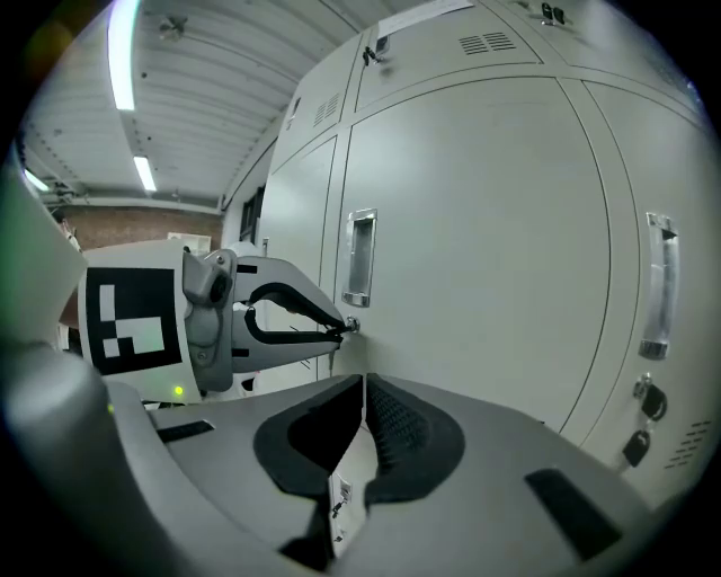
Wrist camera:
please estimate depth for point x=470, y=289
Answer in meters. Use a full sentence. The distance from the camera to point x=470, y=289 is 0.121 m.
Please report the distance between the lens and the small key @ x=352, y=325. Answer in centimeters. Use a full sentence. Measured from the camera, the small key @ x=352, y=325 is 19.3 cm away.
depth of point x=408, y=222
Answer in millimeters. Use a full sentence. The distance between the lens and point x=408, y=222 is 151 mm.
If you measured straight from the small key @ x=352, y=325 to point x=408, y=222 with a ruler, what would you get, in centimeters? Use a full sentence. Between the small key @ x=352, y=325 and point x=408, y=222, the distance is 12.5 cm.
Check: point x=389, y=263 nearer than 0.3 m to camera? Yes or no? yes
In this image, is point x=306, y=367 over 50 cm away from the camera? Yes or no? no
